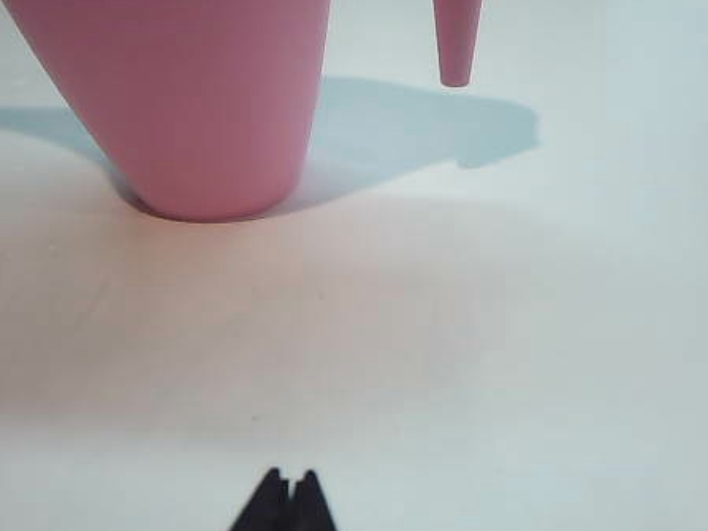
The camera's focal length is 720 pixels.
### How much distance separates the camera from the point at <344, 13>? Round it.
51 cm.

### What's the distance from my viewpoint to the point at <241, 363>? Round it.
27 cm.

### hey which is further back, the point at <7, 200> or the can at pixel <189, 19>
The point at <7, 200>.

### Relative to the camera, is the point at <704, 387> farther off than the point at <387, 124>? Write 1 for yes and 0 for no.
0

### What distance separates the point at <659, 444> from the camera? Round it.
23 cm.

### What's the length of the vector from the point at <7, 200> to the can at pixel <189, 19>? Round it.
18 cm.

